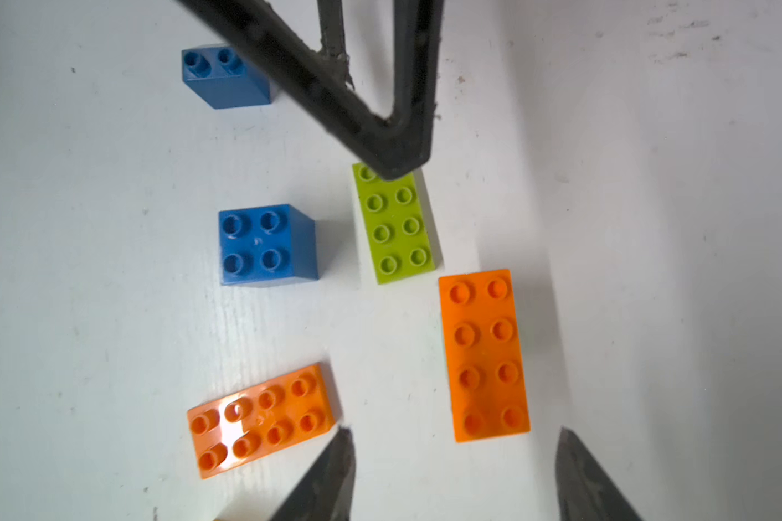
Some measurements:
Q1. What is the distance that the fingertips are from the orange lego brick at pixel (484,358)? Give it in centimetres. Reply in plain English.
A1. That's about 6.5 cm.

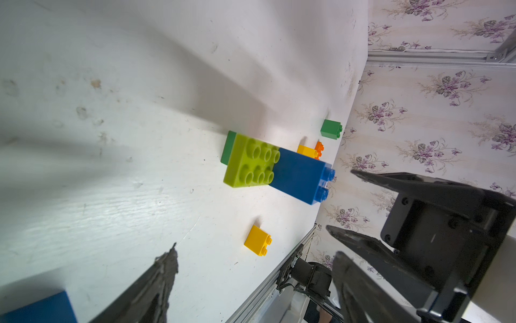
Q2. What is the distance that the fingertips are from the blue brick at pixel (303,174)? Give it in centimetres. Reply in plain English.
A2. That's about 7.1 cm.

